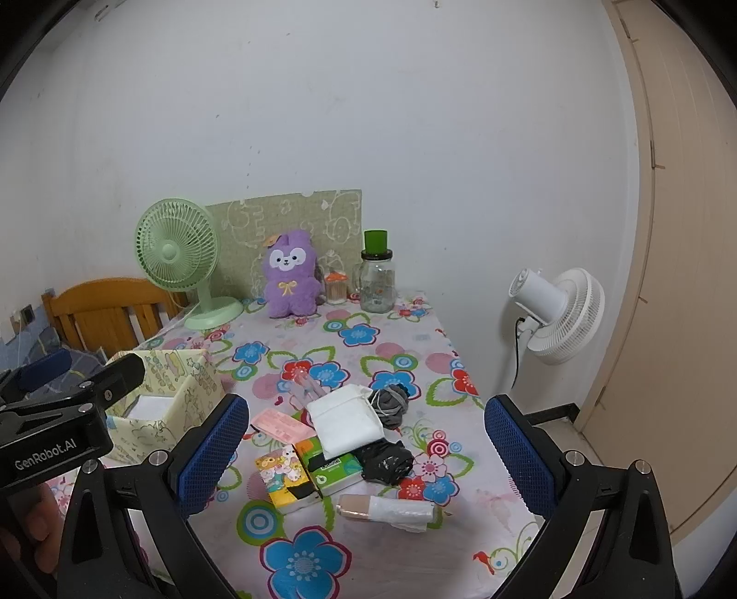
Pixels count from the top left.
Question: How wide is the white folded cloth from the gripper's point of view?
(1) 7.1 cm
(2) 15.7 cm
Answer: (1) 7.1 cm

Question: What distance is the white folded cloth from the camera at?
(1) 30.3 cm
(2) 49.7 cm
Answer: (1) 30.3 cm

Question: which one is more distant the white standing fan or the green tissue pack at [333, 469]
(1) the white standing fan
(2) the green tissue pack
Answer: (1) the white standing fan

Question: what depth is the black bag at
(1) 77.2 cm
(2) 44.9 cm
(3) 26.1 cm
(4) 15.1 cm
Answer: (3) 26.1 cm

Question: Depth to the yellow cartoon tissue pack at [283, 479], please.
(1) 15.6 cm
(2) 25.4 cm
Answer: (2) 25.4 cm

